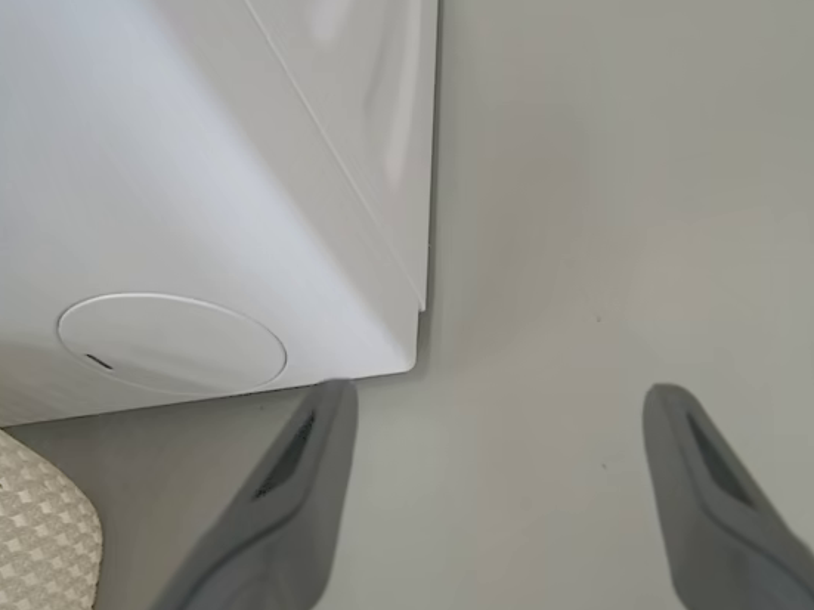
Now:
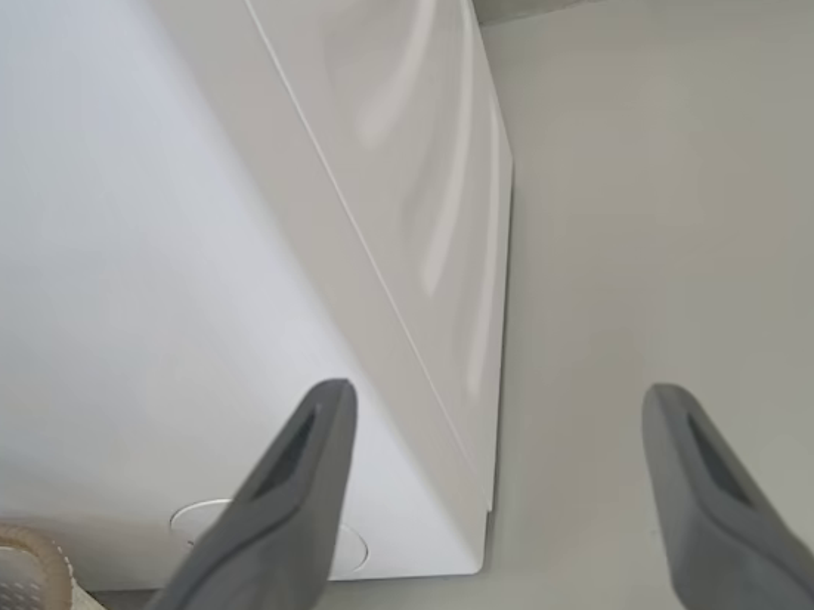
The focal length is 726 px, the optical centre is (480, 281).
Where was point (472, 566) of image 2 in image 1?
[405, 365]
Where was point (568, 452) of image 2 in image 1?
[507, 244]
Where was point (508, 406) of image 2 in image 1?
[443, 203]
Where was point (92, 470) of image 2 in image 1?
out of view
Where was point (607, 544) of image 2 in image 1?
[550, 331]
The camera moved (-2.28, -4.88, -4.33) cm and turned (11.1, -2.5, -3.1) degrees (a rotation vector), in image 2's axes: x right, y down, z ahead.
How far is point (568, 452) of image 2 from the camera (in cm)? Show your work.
In image 1: (507, 244)
Lens distortion: small
With the camera's turn undone = (507, 244) rotated by (-11.1, 2.5, 3.1) degrees = (537, 388)
Shift in y = 388 − 452 = -64 px
Pixels from centre = 388 − 281 = 107 px
Depth = (focal length × move down − pixels from centre × move ahead) / shift = (726 × (-4.88) − 107 × (-4.33)) / (-64) = (-3542.88 − (-463.31)) / (-64) = -3079.57 / (-64) = 48.1 cm
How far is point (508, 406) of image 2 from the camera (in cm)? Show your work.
In image 1: (443, 203)
Lens distortion: small
With the camera's turn undone = (443, 203) rotated by (-11.1, 2.5, 3.1) degrees = (475, 343)
Shift in y = 343 − 406 = -63 px
Pixels from centre = 343 − 281 = 62 px
Depth = (focal length × move down − pixels from centre × move ahead) / shift = (726 × (-4.88) − 62 × (-4.33)) / (-63) = (-3542.88 − (-268.46)) / (-63) = -3274.42 / (-63) = 52.0 cm
